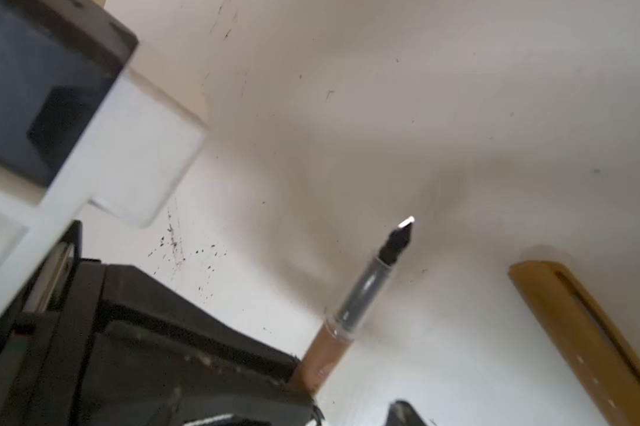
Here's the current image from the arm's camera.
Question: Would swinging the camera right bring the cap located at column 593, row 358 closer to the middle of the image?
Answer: Yes.

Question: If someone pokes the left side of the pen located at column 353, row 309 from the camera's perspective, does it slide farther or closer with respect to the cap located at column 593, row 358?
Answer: Closer.

